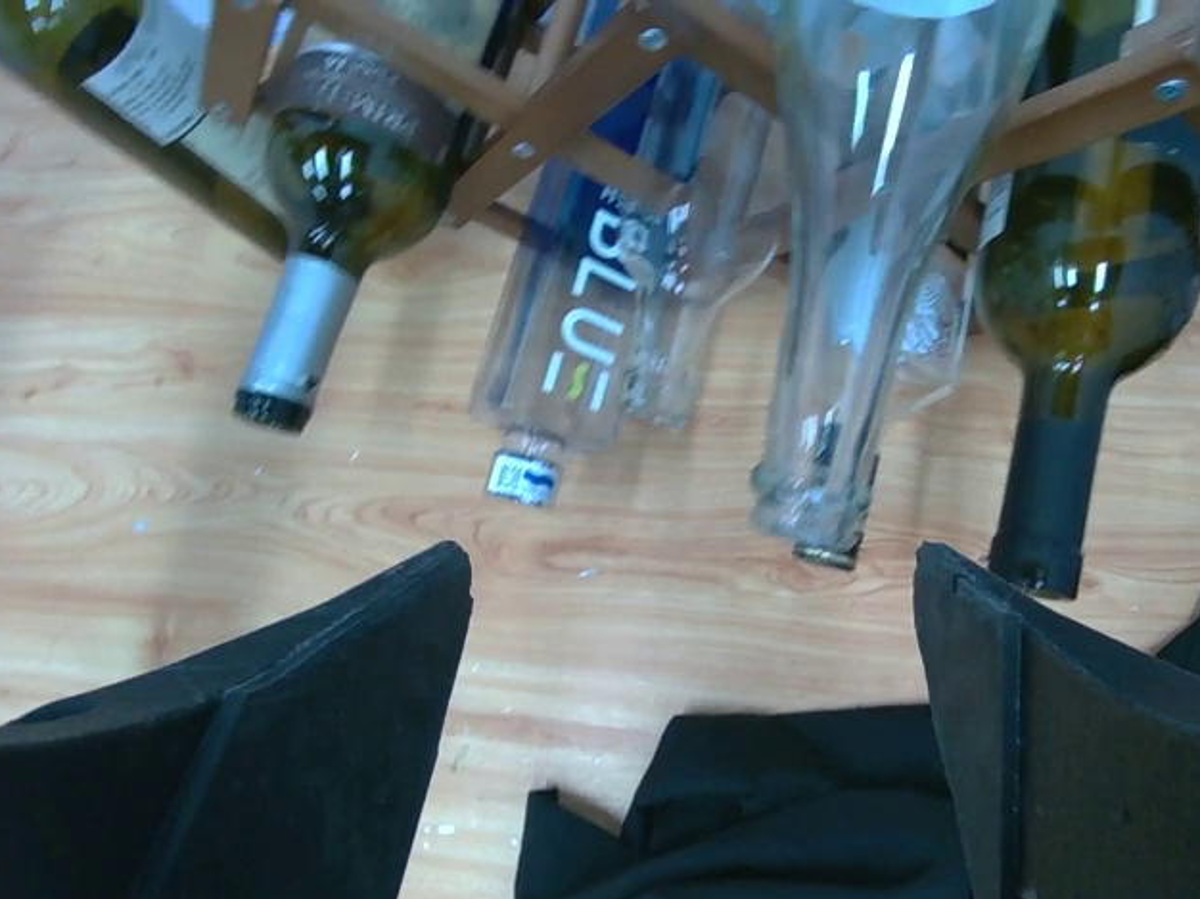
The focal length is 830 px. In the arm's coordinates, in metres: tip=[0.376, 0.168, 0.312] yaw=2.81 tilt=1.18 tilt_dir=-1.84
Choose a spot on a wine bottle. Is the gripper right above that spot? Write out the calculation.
Wine bottle: at (106, 56)
Going straight down, the gripper lands at: (804, 665)
Offset right in the image ≈ -0.285 m
Offset up in the image ≈ 0.249 m
Image right, in the arm's axes = (cos(yaw), sin(yaw)) = (cos(2.81), sin(2.81)) = (-0.946, 0.326)
Image up, in the arm's axes = (-sin(yaw), cos(yaw)) = (-0.326, -0.946)
Move = offset right × image right + offset up × image up = -0.285 × (-0.946, 0.326) + 0.249 × (-0.326, -0.946) = (0.188, -0.328) m
New position = tip + move = (0.376, 0.168) + (0.188, -0.328) = (0.564, -0.160) m
Distance to move = √(0.188² + (-0.328)²) = 0.378 m
Lined up (within 0.02 m)? 0.378 ≥ 0.02, so no
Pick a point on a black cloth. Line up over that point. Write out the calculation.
Black cloth: at (788, 823)
Going straight down, the gripper lands at: (804, 665)
Offset right in the image ≈ -0.005 m
Offset up in the image ≈ -0.069 m
Image right, in the arm's axes = (cos(yaw), sin(yaw)) = (cos(2.81), sin(2.81)) = (-0.946, 0.326)
Image up, in the arm's axes = (-sin(yaw), cos(yaw)) = (-0.326, -0.946)
Move = offset right × image right + offset up × image up = -0.005 × (-0.946, 0.326) + (-0.069) × (-0.326, -0.946) = (0.027, 0.064) m
New position = tip + move = (0.376, 0.168) + (0.027, 0.064) = (0.403, 0.232) m
Distance to move = √(0.027² + 0.064²) = 0.069 m
Already lined up (within 0.02 m)? 0.069 ≥ 0.02, so no
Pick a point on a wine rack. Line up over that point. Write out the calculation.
Wine rack: at (1185, 71)
Going straight down, the gripper lands at: (804, 665)
Offset right in the image ≈ 0.120 m
Offset up in the image ≈ 0.132 m
Image right, in the arm's axes = (cos(yaw), sin(yaw)) = (cos(2.81), sin(2.81)) = (-0.946, 0.326)
Image up, in the arm's axes = (-sin(yaw), cos(yaw)) = (-0.326, -0.946)
Move = offset right × image right + offset up × image up = 0.120 × (-0.946, 0.326) + 0.132 × (-0.326, -0.946) = (-0.157, -0.086) m
New position = tip + move = (0.376, 0.168) + (-0.157, -0.086) = (0.219, 0.082) m
Distance to move = √((-0.157)² + (-0.086)²) = 0.179 m
Already lined up (within 0.02 m)? 0.179 ≥ 0.02, so no
